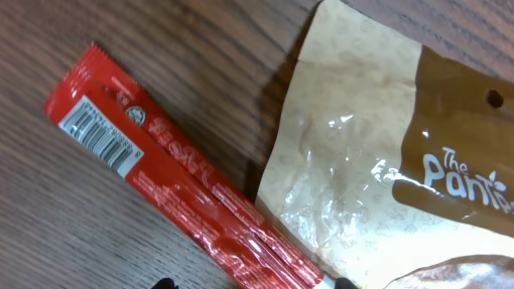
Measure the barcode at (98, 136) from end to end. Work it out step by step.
Physical size: about 3.1 cm
Opposite edges: (71, 110), (131, 168)
Size in the image = sqrt((131 - 71)^2 + (168 - 110)^2) = 83 px
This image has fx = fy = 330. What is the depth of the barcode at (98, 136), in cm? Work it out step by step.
Distance from the camera = focal length * physical size / size in the image = 330 * 3.1 / 83 = 12.3 cm
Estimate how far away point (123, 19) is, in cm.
12.0
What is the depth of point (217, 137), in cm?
13.5
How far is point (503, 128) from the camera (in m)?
0.12
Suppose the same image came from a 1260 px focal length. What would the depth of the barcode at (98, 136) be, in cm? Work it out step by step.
Distance from the camera = focal length * physical size / size in the image = 1260 * 3.1 / 83 = 47.1 cm
